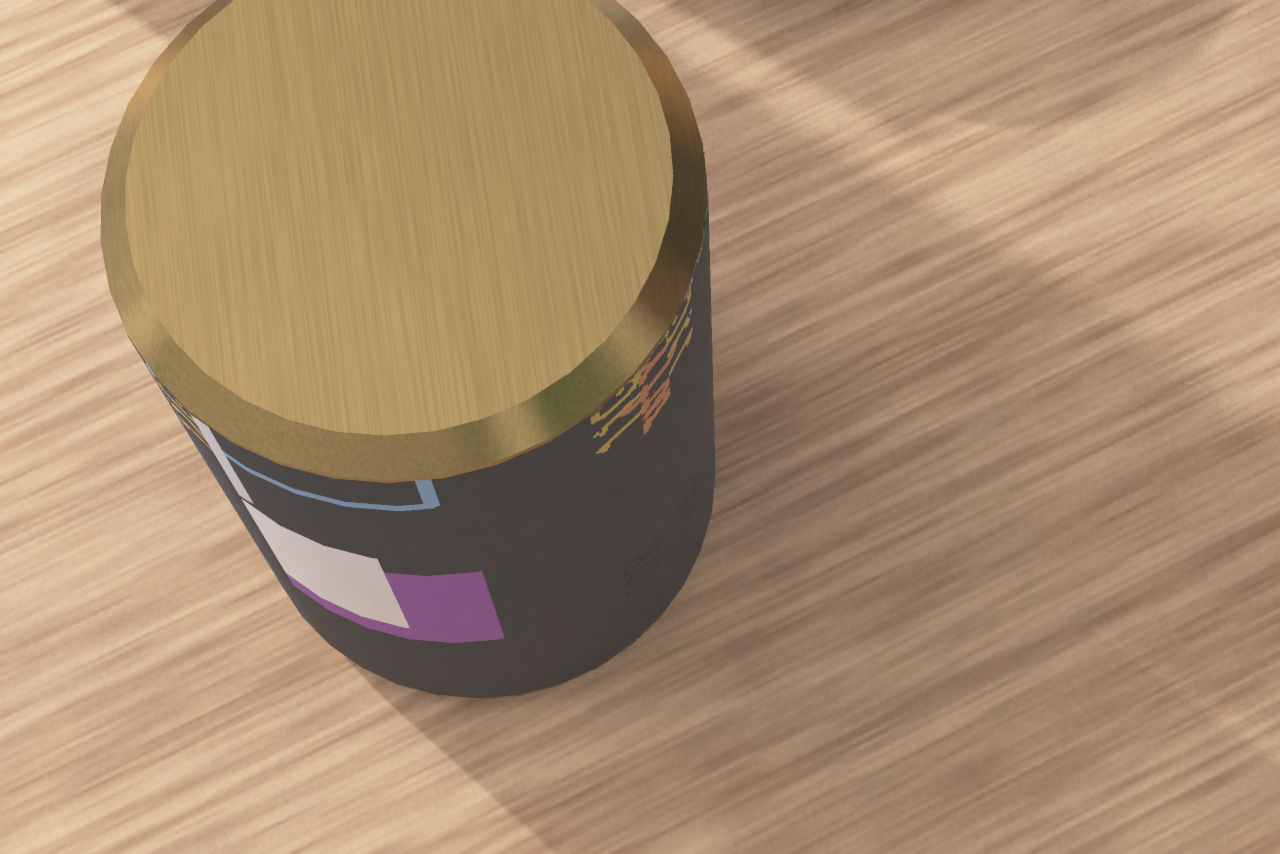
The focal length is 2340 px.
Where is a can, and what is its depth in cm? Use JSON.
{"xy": [432, 318], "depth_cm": 27.4}
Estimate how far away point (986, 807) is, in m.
0.36
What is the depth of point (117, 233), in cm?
28.1
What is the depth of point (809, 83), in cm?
40.8
